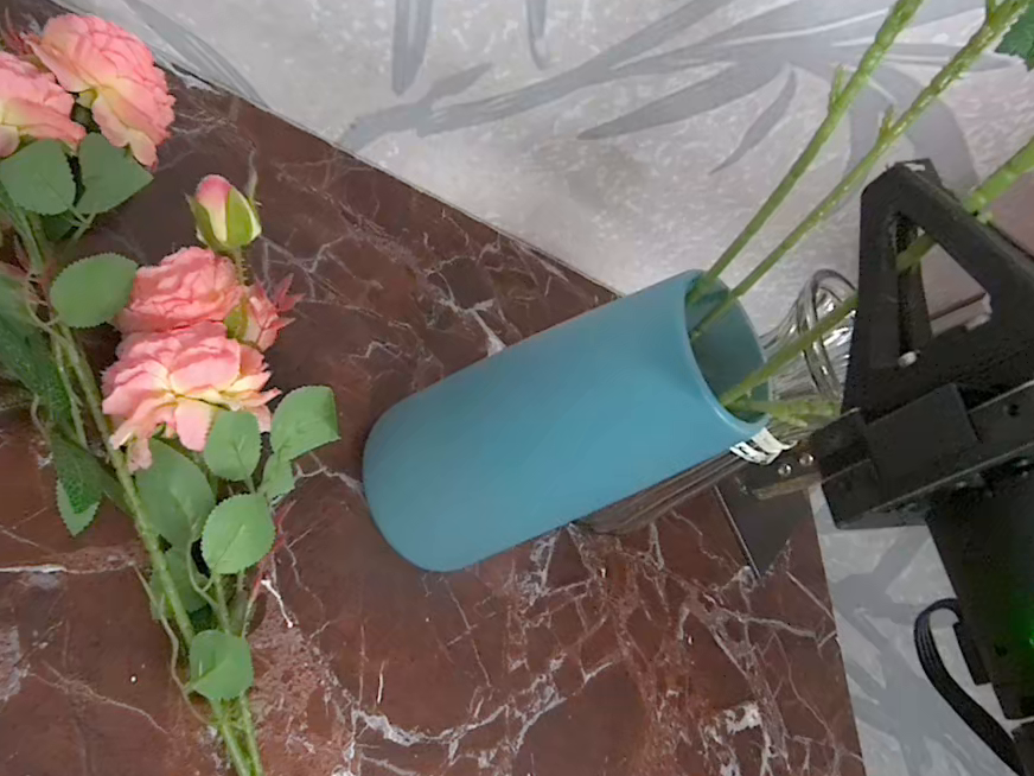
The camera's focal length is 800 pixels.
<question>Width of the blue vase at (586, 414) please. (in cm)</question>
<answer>8.3 cm.</answer>
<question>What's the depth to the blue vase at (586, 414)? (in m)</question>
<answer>0.350 m.</answer>
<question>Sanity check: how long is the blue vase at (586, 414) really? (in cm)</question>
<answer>21.8 cm.</answer>
